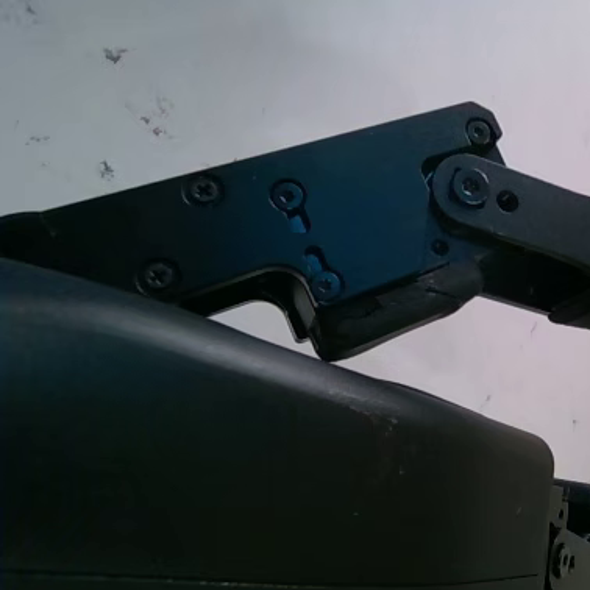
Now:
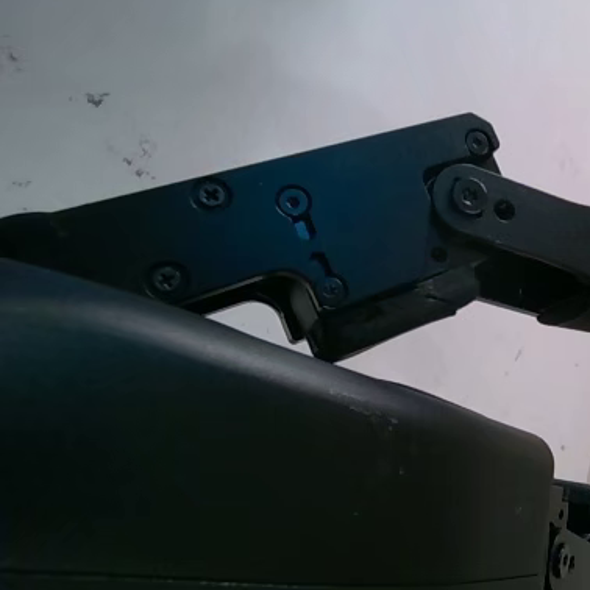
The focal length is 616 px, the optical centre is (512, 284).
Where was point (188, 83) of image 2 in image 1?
[206, 42]
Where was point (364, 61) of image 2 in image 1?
[387, 25]
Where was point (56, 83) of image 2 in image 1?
[72, 37]
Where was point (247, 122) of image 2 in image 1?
[266, 84]
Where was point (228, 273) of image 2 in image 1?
on the gripper
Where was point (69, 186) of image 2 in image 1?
[85, 144]
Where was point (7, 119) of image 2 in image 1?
[22, 72]
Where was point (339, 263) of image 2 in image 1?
moved
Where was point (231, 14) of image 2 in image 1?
out of view
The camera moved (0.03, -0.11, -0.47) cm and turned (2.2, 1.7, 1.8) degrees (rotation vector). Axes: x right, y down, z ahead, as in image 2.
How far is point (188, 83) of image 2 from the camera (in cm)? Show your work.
Match in image 1: (206, 42)
Lens distortion: small
With the camera's turn undone = (206, 42) rotated by (-2.2, -1.7, -1.8) degrees = (180, 75)
Parallax in x = 180 - 188 = -8 px, too small to triangulate
Depth ≈ 19.0 cm
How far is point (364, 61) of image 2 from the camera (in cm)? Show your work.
Match in image 1: (387, 25)
Lens distortion: small
With the camera's turn undone = (387, 25) rotated by (-2.2, -1.7, -1.8) degrees = (362, 55)
Parallax in y = 55 - 61 = -6 px, too small to triangulate
Depth ≈ 25.4 cm
